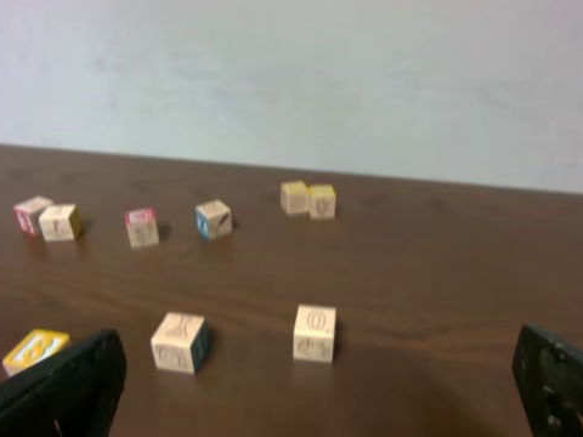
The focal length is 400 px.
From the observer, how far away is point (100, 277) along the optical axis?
0.39m

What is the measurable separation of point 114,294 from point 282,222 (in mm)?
197

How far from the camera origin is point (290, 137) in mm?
593

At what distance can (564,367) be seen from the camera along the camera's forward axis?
7.3cm

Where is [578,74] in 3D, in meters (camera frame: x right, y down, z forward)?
(0.363, -0.182, 0.475)

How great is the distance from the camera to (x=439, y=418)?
10.22 inches

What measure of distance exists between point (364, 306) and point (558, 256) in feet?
0.78

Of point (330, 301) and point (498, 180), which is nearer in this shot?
point (330, 301)

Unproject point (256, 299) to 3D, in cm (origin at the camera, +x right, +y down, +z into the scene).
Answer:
(-3.1, 7.4, 36.3)

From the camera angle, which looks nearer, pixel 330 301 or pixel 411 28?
pixel 330 301

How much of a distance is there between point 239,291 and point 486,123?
405 mm

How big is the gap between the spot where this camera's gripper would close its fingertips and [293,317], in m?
0.25

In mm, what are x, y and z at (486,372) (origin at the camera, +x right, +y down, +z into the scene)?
(148, 116, 290)

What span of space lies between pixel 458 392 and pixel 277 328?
14.6 cm

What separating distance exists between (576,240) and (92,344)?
51.8 cm

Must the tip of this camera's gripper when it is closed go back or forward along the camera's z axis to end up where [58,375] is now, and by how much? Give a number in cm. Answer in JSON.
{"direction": "back", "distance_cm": 1.8}

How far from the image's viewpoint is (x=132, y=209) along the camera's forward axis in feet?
1.66

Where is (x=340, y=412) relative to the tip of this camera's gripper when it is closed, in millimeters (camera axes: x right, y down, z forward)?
(29, 97, 171)

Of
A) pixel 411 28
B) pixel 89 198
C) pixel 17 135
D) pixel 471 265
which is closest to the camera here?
pixel 471 265

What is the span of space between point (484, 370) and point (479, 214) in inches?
10.14

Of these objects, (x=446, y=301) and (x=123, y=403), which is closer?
(x=123, y=403)

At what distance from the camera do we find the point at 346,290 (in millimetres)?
371

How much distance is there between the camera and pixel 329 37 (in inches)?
20.23

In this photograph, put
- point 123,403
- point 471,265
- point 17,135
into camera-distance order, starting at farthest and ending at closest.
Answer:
point 17,135, point 471,265, point 123,403

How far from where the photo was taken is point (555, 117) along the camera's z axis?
504 mm

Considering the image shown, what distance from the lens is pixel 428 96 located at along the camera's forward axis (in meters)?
0.53

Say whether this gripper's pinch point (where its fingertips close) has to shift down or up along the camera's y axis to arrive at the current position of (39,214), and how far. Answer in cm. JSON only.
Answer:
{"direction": "up", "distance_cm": 3.9}
